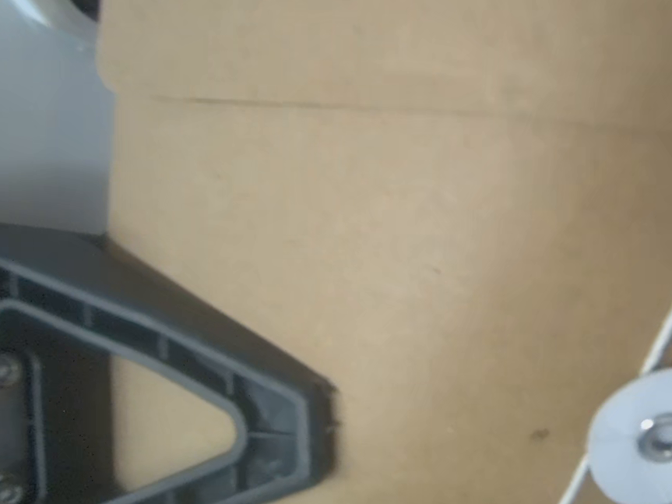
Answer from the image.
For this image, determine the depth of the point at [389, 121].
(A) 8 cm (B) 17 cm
A
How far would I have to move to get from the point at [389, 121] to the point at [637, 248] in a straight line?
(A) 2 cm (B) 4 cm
B
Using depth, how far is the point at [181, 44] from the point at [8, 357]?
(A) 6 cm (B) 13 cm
A
